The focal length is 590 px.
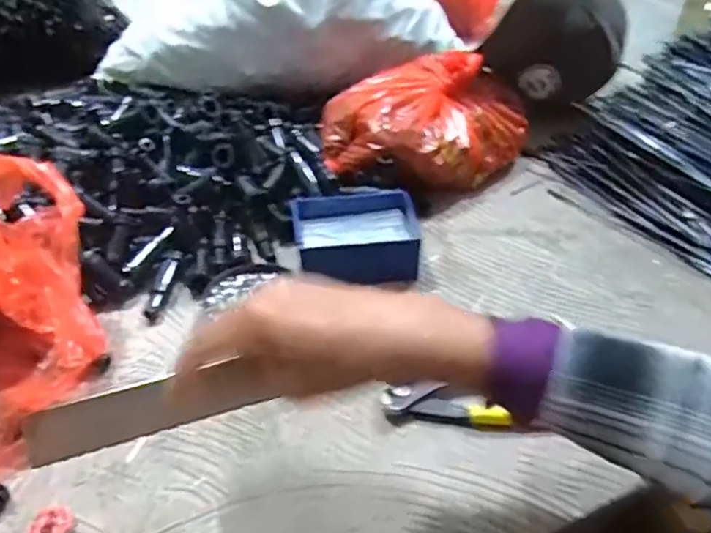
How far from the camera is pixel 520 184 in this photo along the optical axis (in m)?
0.676

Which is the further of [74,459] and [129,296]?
[129,296]

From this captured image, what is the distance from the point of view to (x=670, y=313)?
50.9 centimetres

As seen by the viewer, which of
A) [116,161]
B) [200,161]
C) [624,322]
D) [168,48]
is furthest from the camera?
[168,48]

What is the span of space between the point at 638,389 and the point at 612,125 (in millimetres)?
534

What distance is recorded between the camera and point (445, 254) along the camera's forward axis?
56.9 cm

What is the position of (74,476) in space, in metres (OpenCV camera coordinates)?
(-0.183, 0.137, 0.388)

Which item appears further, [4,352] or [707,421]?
[4,352]

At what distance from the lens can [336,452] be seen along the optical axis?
0.400 metres

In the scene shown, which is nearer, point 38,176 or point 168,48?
point 38,176

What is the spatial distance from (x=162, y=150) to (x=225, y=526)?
405mm

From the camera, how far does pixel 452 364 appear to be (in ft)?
0.922

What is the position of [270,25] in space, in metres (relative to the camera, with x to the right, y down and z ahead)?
(-0.103, -0.292, 0.719)

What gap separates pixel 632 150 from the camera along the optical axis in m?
0.680

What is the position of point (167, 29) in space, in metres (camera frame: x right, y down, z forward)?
(-0.242, -0.306, 0.766)

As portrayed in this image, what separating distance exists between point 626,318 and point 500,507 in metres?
0.222

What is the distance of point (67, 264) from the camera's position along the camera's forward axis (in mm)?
433

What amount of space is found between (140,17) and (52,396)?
1.863 ft

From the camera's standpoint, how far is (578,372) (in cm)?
27.7

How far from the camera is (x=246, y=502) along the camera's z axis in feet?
1.221

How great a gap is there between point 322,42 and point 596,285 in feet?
1.385

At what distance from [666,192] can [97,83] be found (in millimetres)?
744

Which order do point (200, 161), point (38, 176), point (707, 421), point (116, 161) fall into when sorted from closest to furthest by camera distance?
point (707, 421) < point (38, 176) < point (116, 161) < point (200, 161)
